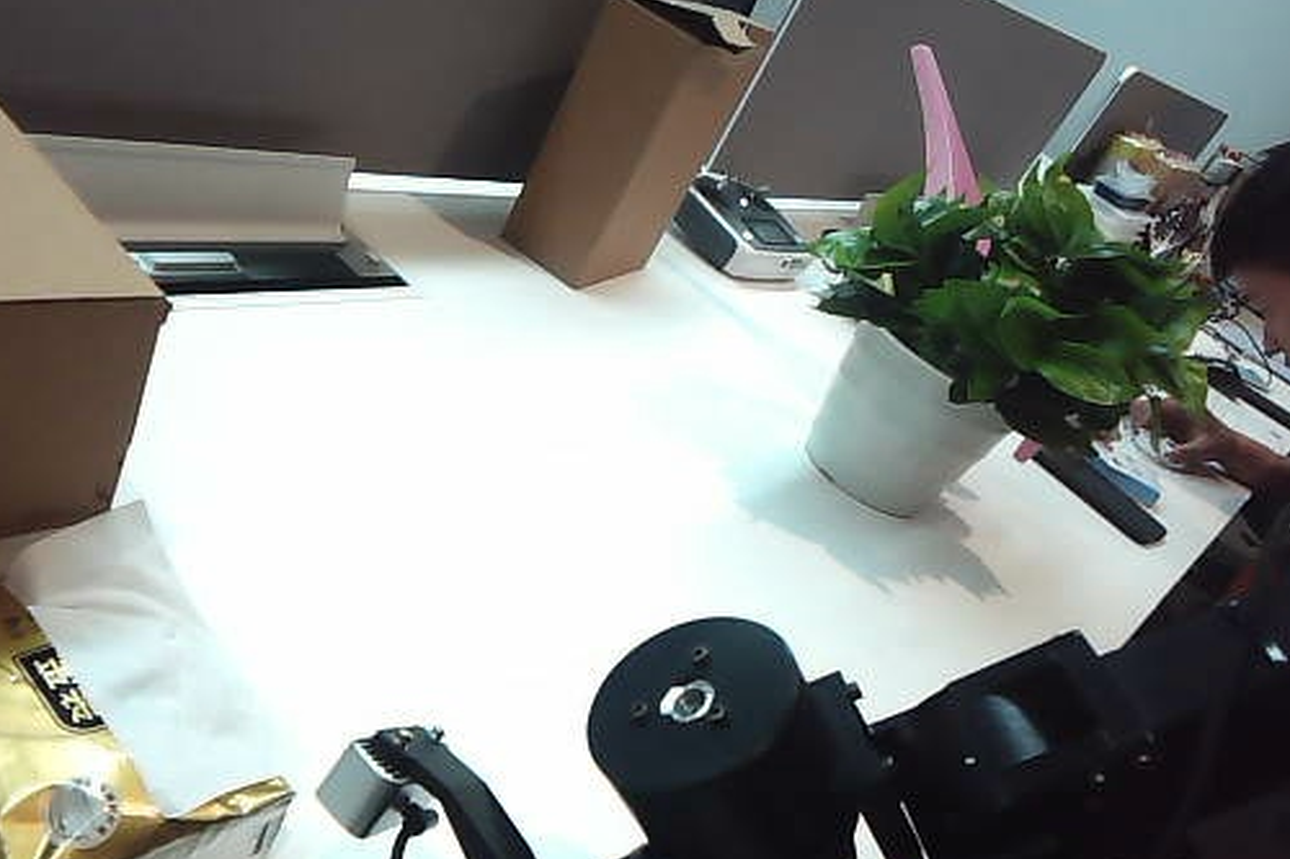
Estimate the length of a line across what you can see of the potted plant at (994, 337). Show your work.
Actual size ≈ 19.9 cm
Edges: (943, 196), (1030, 436)
Size in pixels = sqrt((1030 - 943)^2 + (436 - 196)^2) = 255 px
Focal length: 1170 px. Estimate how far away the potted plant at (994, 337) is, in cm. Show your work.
Depth = focal length * actual size / size in pixels = 1170 * 19.9 / 255 = 91.3 cm
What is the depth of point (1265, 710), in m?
0.32
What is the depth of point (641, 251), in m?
1.17
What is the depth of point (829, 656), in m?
0.78
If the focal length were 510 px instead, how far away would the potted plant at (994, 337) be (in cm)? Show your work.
Depth = focal length * actual size / size in pixels = 510 * 19.9 / 255 = 39.8 cm
